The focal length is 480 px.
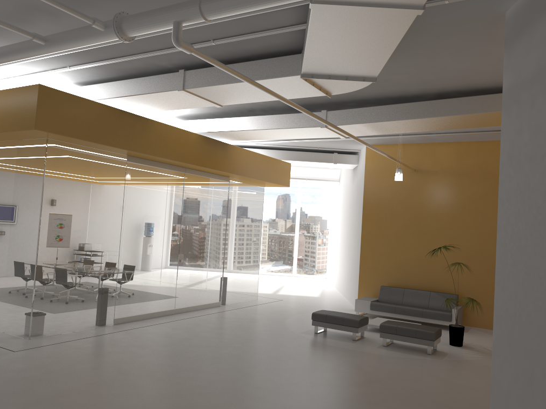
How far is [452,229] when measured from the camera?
1189 cm

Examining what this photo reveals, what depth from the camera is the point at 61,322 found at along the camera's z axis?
26.9 feet

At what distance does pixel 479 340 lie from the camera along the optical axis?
1000 cm

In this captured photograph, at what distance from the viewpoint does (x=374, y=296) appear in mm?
12752

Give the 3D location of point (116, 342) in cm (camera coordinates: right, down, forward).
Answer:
(-258, 228, 791)

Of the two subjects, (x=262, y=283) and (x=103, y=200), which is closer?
(x=103, y=200)

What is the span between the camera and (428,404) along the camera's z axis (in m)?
5.89

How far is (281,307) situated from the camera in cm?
1252

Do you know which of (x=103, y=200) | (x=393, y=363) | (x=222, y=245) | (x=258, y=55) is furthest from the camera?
(x=222, y=245)

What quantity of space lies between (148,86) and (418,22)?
14.4 ft

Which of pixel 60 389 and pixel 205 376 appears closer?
pixel 60 389

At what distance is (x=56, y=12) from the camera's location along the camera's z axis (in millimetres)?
5857

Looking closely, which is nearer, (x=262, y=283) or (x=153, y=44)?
(x=153, y=44)

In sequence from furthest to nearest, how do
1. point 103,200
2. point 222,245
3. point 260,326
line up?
point 222,245, point 260,326, point 103,200

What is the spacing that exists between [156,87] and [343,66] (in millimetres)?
3291

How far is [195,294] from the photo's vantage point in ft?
37.0

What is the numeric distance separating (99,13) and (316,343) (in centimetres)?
635

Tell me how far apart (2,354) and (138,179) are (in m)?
4.02

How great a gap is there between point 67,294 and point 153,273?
208 centimetres

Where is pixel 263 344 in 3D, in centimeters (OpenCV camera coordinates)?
(-17, 246, 842)

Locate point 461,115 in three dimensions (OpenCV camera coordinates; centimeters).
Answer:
(308, -145, 784)

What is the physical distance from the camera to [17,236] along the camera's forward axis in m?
8.06

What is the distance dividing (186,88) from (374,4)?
3.84 meters
